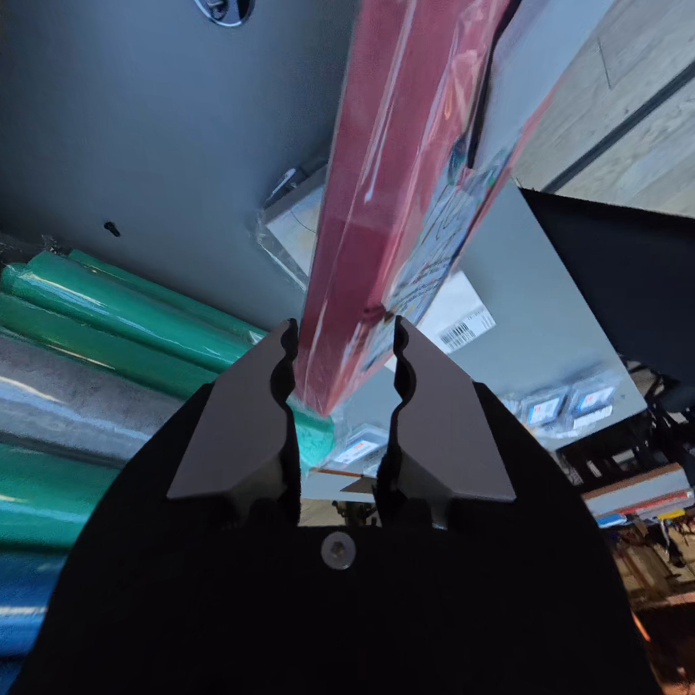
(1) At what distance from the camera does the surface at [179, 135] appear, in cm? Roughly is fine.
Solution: 20 centimeters.
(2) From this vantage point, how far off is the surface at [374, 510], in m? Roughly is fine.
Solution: 3.53 meters.
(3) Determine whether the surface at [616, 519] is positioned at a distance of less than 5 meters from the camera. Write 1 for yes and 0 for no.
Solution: 1
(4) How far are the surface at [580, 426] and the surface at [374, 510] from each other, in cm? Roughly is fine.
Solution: 342 centimeters.
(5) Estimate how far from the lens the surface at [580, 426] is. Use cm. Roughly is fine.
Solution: 64 centimeters.
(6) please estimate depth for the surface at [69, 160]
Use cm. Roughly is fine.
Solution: 19 centimeters.
